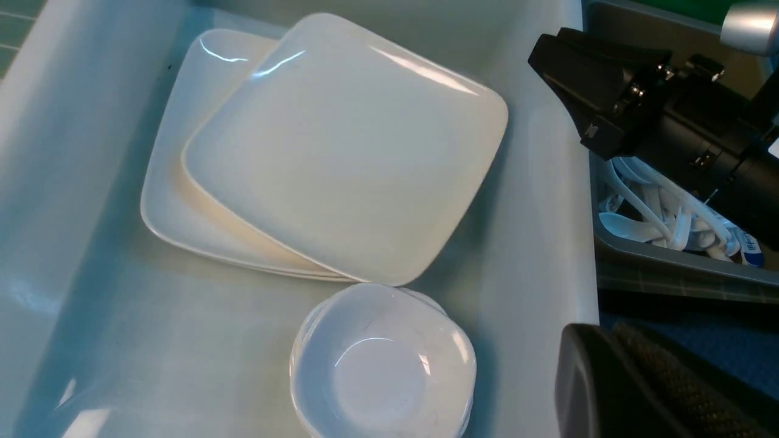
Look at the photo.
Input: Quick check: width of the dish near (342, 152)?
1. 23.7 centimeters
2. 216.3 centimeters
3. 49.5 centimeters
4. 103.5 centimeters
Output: 1.
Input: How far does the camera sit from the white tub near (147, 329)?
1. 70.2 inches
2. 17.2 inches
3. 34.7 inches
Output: 2.
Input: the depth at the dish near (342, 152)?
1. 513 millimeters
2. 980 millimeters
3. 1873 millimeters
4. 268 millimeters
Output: 1.
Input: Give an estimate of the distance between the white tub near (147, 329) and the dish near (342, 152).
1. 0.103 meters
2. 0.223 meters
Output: 2.
